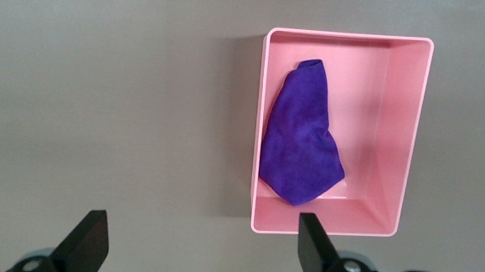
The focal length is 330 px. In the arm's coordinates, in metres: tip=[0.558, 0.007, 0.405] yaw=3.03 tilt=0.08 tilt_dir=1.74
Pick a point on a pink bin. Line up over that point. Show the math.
Pink bin: pixel (406, 133)
Spot straight below the gripper: (214, 91)
Error right in the picture ~ 0.300 m
Error up in the picture ~ -0.059 m
Picture right, in the arm's axes = (cos(yaw), sin(yaw)) = (cos(3.03), sin(3.03)) = (-0.994, 0.111)
Picture up, in the arm's axes = (-sin(yaw), cos(yaw)) = (-0.111, -0.994)
Move = error right * picture right + error up * picture up = 0.300 * (-0.994, 0.111) + (-0.059) * (-0.111, -0.994) = (-0.292, 0.092) m
Target = tip + move = (0.558, 0.007) + (-0.292, 0.092) = (0.266, 0.099) m
Length of the move = sqrt((-0.292)**2 + 0.092**2) = 0.306 m
Lined up before moving (within 0.02 m)? 0.306 >= 0.02, so no
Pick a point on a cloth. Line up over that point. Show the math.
Cloth: pixel (300, 146)
Spot straight below the gripper: (214, 91)
Error right in the picture ~ 0.148 m
Error up in the picture ~ -0.097 m
Picture right, in the arm's axes = (cos(yaw), sin(yaw)) = (cos(3.03), sin(3.03)) = (-0.994, 0.111)
Picture up, in the arm's axes = (-sin(yaw), cos(yaw)) = (-0.111, -0.994)
Move = error right * picture right + error up * picture up = 0.148 * (-0.994, 0.111) + (-0.097) * (-0.111, -0.994) = (-0.136, 0.113) m
Target = tip + move = (0.558, 0.007) + (-0.136, 0.113) = (0.422, 0.120) m
Length of the move = sqrt((-0.136)**2 + 0.113**2) = 0.177 m
Lined up before moving (within 0.02 m)? 0.177 >= 0.02, so no
